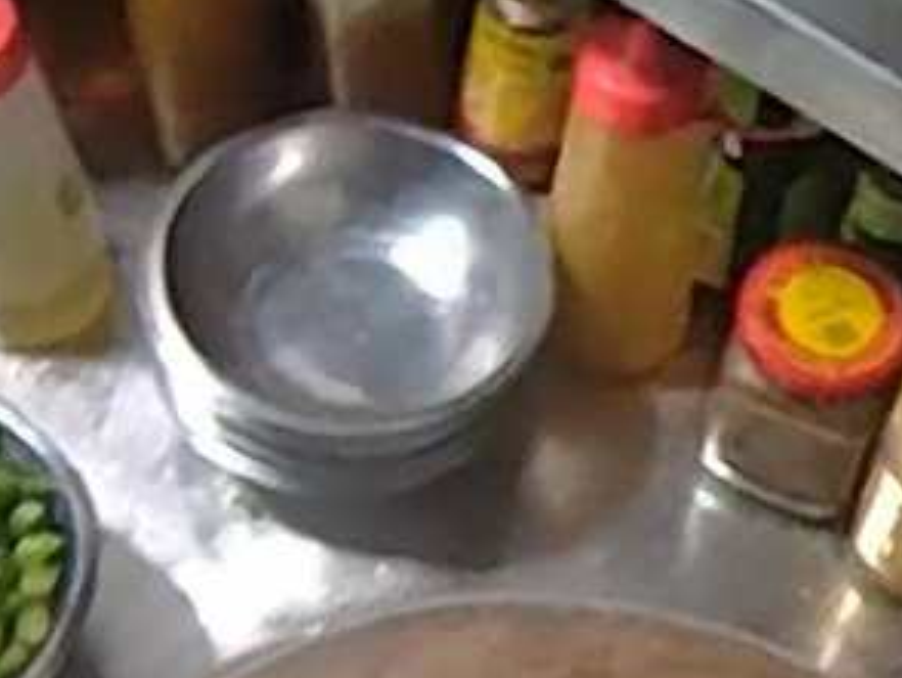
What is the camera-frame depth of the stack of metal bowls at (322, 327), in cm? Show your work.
Opposite edges: (140, 304), (555, 301)
Real size across the view ≈ 17.6 cm
Size in pixels = √((555 − 140)² + (304 − 301)²) = 415 px
Focal length ≈ 2080 px
Depth = focal length × real size / size in pixels = 2080 × 17.6 / 415 = 88.2 cm
